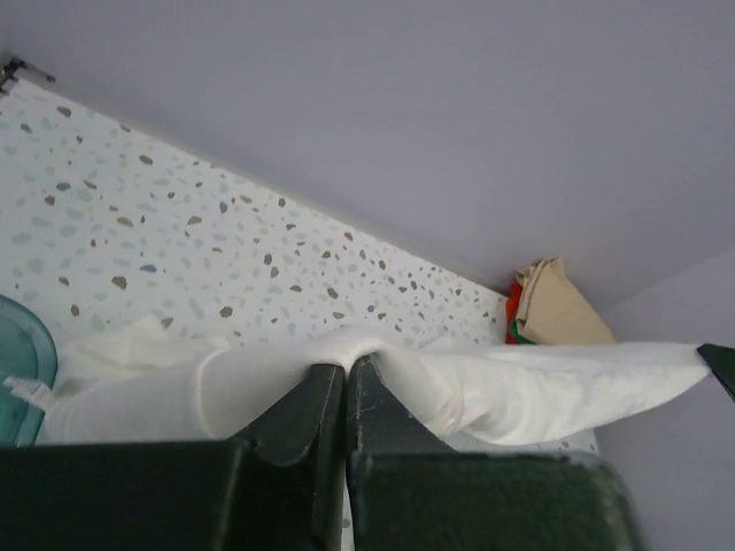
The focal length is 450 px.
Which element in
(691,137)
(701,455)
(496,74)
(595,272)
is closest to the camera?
(496,74)

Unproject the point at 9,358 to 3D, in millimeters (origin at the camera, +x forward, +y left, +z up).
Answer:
(395, 326, -71)

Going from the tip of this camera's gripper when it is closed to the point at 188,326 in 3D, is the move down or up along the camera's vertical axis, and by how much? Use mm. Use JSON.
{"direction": "down", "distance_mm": 35}

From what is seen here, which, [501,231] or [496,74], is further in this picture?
[501,231]

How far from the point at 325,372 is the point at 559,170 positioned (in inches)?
28.13

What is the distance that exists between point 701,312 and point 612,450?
324 millimetres

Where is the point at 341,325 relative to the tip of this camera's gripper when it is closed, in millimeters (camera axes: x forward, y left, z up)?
(535, 42, -46)

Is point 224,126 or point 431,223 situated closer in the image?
point 224,126

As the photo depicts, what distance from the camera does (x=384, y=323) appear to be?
0.732 metres

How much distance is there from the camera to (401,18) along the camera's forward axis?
21.49 inches

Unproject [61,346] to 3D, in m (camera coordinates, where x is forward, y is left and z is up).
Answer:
(0.471, 0.333, -0.071)

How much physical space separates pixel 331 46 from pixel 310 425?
0.596m

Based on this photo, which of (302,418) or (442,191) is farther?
(442,191)

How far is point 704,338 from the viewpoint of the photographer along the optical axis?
841 millimetres

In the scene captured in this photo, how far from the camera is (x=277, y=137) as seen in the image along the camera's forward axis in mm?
694

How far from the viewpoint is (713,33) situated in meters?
0.547

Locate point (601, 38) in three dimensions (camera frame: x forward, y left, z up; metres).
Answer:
(0.554, -0.283, 0.302)

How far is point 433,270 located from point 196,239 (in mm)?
438

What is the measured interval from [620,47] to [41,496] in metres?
0.701

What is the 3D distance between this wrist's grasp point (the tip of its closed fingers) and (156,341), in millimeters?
447

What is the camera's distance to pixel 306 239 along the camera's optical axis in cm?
72.9

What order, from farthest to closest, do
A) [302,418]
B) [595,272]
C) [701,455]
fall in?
[595,272] > [701,455] > [302,418]

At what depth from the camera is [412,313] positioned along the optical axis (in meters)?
0.778

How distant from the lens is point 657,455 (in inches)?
32.71

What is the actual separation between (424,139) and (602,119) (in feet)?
0.850

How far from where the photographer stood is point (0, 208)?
50.3 cm

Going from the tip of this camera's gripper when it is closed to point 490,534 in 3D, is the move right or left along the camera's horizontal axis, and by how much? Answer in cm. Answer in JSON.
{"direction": "right", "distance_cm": 1.6}
